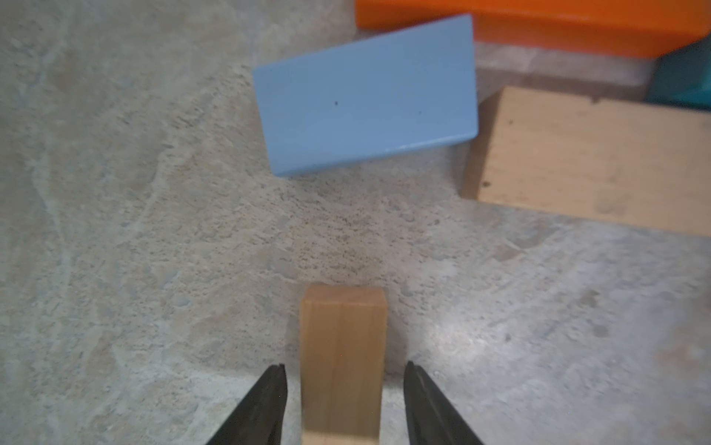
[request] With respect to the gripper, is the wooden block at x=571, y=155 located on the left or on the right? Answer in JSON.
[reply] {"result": "right"}
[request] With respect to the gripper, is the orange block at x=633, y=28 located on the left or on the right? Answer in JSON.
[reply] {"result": "right"}
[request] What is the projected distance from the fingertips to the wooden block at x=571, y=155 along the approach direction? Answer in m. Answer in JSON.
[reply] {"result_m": 0.007}
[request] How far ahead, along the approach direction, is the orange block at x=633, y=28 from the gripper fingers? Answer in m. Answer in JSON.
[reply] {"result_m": 0.014}
